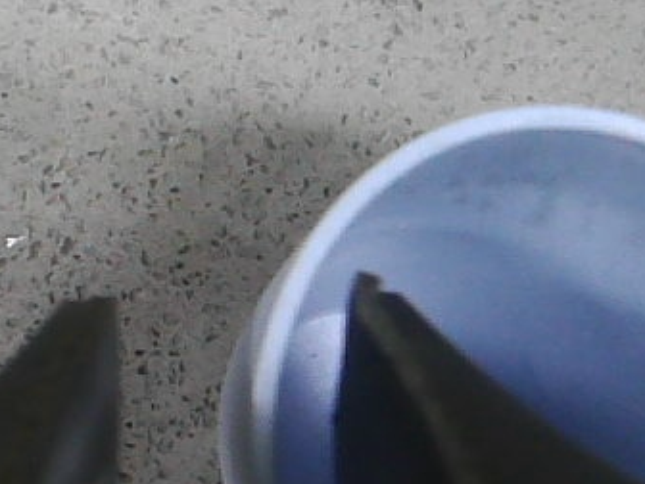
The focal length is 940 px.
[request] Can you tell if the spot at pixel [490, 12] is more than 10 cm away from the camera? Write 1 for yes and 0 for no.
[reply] 1
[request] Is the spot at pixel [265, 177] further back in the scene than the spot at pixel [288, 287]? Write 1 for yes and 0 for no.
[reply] 1
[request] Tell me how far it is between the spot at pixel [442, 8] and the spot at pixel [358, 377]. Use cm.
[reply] approximately 15.0 cm
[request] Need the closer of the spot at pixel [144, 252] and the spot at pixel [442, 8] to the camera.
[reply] the spot at pixel [144, 252]
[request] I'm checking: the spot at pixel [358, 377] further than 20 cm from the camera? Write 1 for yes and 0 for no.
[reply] 0
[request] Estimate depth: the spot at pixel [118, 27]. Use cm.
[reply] approximately 21.6 cm
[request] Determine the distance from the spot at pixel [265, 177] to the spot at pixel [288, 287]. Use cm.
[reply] approximately 10.7 cm
